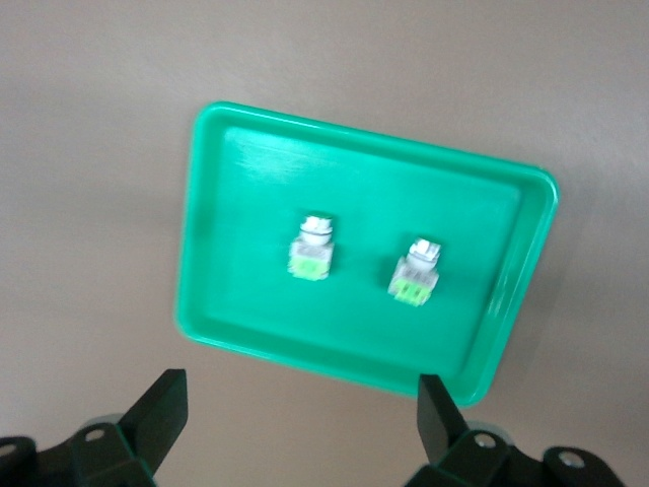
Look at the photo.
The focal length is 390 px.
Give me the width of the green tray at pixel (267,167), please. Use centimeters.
33.6

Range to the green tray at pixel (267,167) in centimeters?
39.1

